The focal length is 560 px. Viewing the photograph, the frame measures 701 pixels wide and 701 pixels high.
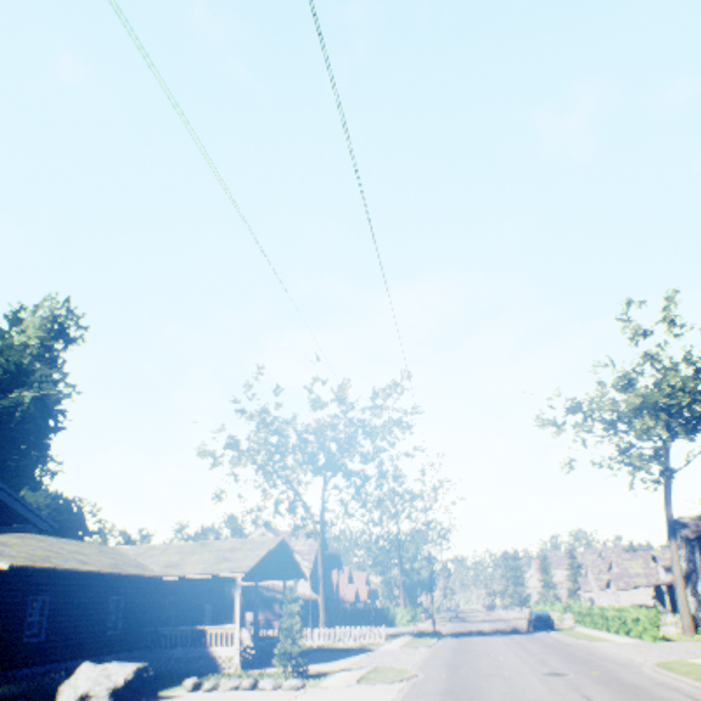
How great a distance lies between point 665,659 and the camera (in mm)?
21149

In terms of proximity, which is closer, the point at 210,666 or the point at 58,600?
the point at 58,600

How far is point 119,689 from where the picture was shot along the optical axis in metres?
16.4

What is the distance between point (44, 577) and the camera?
20404 millimetres

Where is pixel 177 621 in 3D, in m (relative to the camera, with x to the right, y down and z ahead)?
(-9.55, 15.14, 29.15)

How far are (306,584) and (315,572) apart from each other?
3.17 meters

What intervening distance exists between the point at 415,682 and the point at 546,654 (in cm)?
1089

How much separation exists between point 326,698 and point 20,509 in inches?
444

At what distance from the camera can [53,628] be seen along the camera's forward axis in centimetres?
2032

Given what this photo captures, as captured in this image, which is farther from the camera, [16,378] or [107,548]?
[16,378]

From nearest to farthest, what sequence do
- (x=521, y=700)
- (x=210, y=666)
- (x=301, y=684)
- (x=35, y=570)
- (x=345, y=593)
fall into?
(x=521, y=700)
(x=301, y=684)
(x=35, y=570)
(x=210, y=666)
(x=345, y=593)

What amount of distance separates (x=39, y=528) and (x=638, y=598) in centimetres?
7254

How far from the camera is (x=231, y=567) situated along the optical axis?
26.5 meters

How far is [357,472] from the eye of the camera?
4042 cm

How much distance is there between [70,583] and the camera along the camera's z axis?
21.7m

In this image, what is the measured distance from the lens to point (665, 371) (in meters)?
35.5

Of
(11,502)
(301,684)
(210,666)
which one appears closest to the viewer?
(11,502)

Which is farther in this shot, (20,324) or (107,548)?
(20,324)

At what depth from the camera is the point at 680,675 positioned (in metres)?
17.0

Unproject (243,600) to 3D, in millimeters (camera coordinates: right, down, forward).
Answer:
(-9355, 22251, 46548)

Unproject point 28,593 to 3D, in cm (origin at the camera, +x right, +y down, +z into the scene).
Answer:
(-1176, 902, 1951)

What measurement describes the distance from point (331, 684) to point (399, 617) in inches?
1966

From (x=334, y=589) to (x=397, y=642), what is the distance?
28.5 metres
